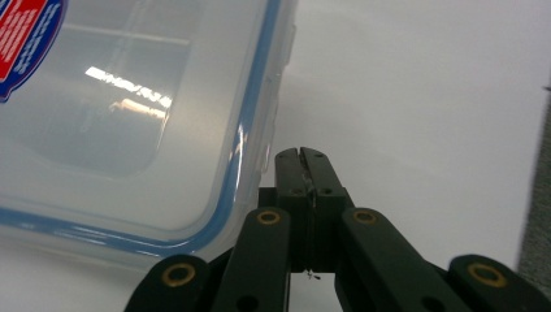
What's the distance from my viewpoint to the surface at x=354, y=115? I need it in cm.
=> 19.1 centimeters.
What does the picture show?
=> A closed black gripper is next to a clear plastic container with a blue seal, on a white surface.
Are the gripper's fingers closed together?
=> Yes, they are closed.
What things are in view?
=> Clear plastic container, red and blue sticker, black gripper, white surface.
Need depth of the surface at x=320, y=70 from the camera. I need it in cm.
=> 20.1 centimeters.
